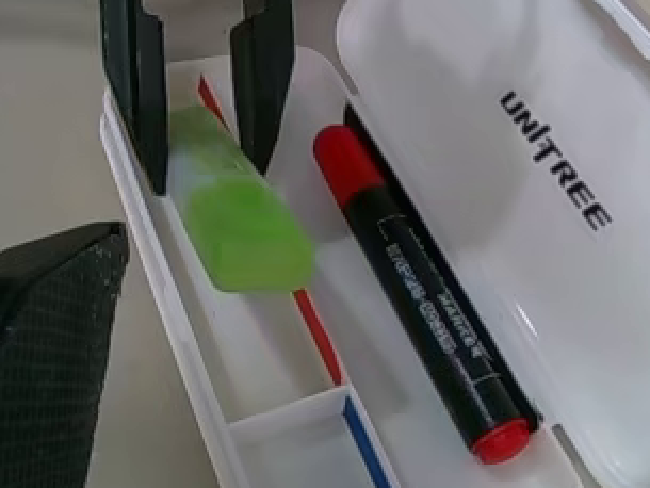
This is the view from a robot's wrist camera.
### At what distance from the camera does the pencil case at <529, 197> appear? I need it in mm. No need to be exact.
Maybe 248 millimeters.

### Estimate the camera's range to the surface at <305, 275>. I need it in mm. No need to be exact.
Around 221 millimeters.

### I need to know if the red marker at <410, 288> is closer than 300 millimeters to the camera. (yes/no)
yes

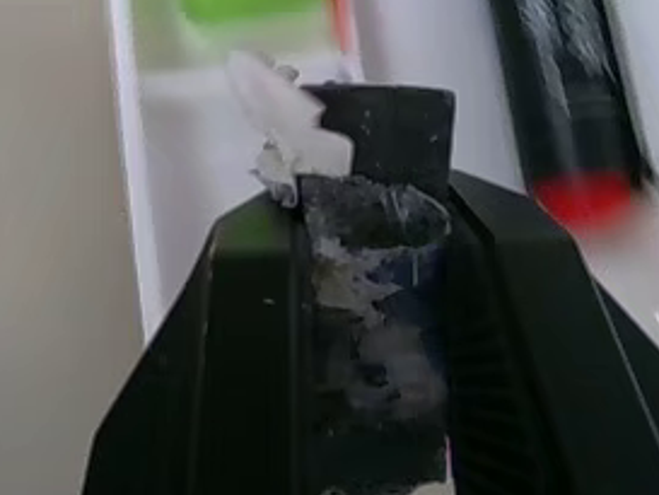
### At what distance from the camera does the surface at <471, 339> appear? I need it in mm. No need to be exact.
Maybe 80 millimeters.

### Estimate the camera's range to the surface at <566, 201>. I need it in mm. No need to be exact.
Around 163 millimeters.

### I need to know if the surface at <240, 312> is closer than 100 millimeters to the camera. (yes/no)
yes

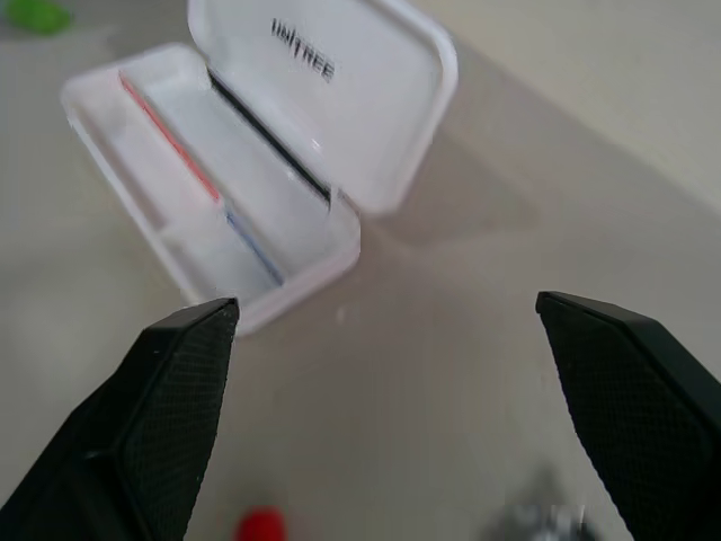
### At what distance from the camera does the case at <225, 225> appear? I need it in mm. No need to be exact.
Maybe 232 millimeters.

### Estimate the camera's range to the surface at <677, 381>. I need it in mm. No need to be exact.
Around 62 millimeters.

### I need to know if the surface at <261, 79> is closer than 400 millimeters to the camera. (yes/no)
yes

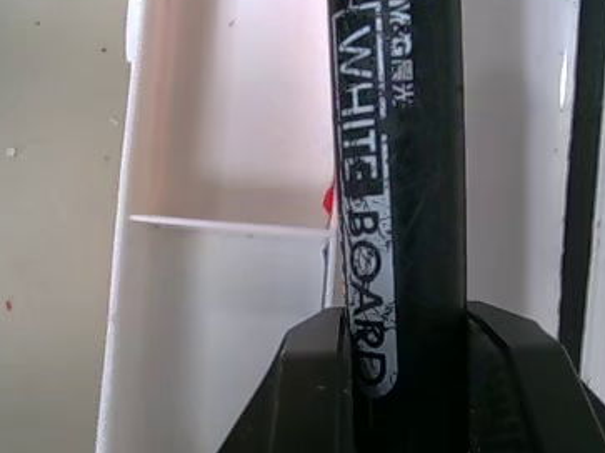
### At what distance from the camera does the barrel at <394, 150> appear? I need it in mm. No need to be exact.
Maybe 86 millimeters.

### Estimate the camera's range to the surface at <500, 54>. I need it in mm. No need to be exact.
Around 134 millimeters.

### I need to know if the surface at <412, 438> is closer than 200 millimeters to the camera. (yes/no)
yes

